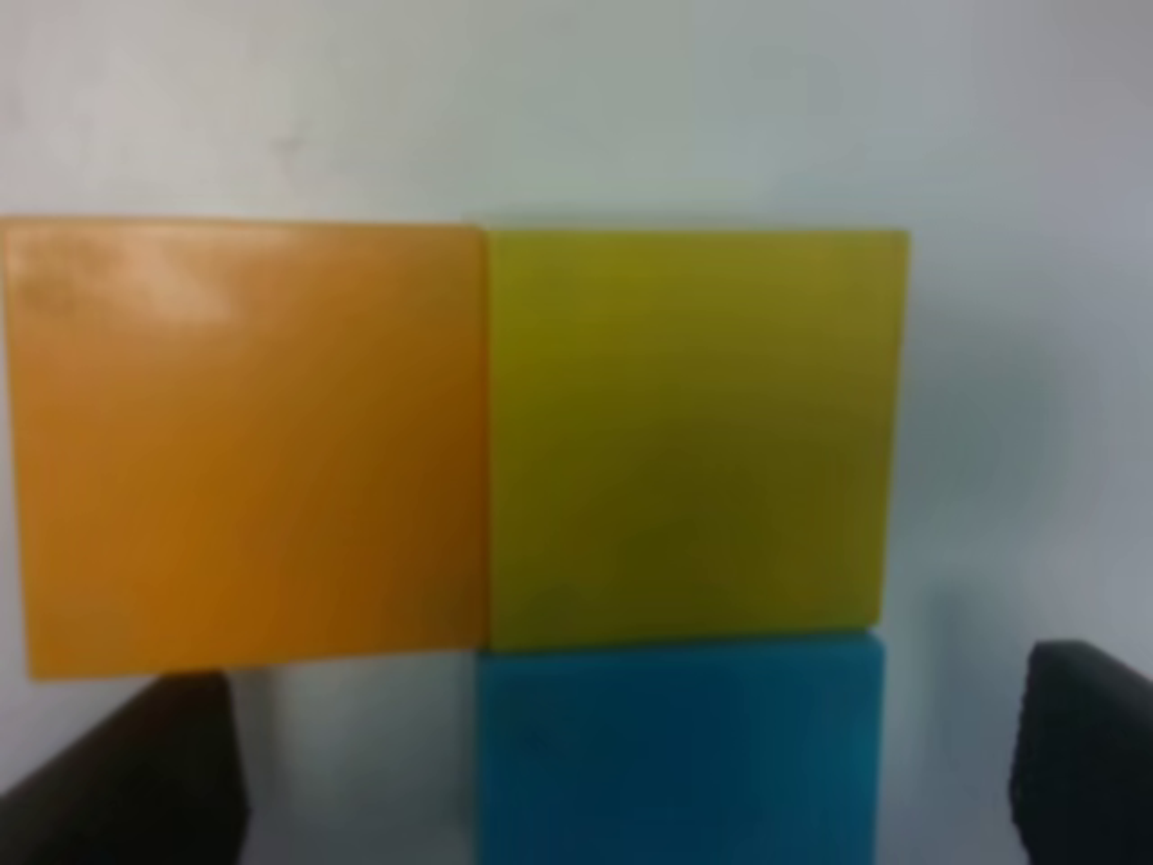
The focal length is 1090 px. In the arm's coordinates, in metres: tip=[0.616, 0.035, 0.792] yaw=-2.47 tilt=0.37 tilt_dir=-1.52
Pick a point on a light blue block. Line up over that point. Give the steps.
Light blue block: at (726, 752)
Spot straight below the gripper: (602, 706)
Offset right in the image: about 0.009 m
Offset up in the image: about 0.000 m
Image right, in the arm's axes = (cos(yaw), sin(yaw)) = (cos(-2.47), sin(-2.47)) = (-0.783, -0.622)
Image up, in the arm's axes = (-sin(yaw), cos(yaw)) = (0.622, -0.783)
Move = offset right * image right + offset up * image up = 0.009 * (-0.783, -0.622) + 0.000 * (0.622, -0.783) = (-0.007, -0.006) m
New position = tip + move = (0.616, 0.035) + (-0.007, -0.006) = (0.609, 0.029) m
Length of the move = sqrt((-0.007)^2 + (-0.006)^2) = 0.009 m
Lined up already (within 0.02 m)? 0.009 < 0.02, so yes
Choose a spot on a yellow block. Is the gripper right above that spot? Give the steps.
Yellow block: at (694, 386)
Spot straight below the gripper: (602, 706)
Offset right in the image: about 0.004 m
Offset up in the image: about 0.035 m
Image right, in the arm's axes = (cos(yaw), sin(yaw)) = (cos(-2.47), sin(-2.47)) = (-0.783, -0.622)
Image up, in the arm's axes = (-sin(yaw), cos(yaw)) = (0.622, -0.783)
Move = offset right * image right + offset up * image up = 0.004 * (-0.783, -0.622) + 0.035 * (0.622, -0.783) = (0.019, -0.030) m
New position = tip + move = (0.616, 0.035) + (0.019, -0.030) = (0.635, 0.005) m
Length of the move = sqrt(0.019^2 + (-0.030)^2) = 0.036 m
Lined up (within 0.02 m)? 0.036 >= 0.02, so no
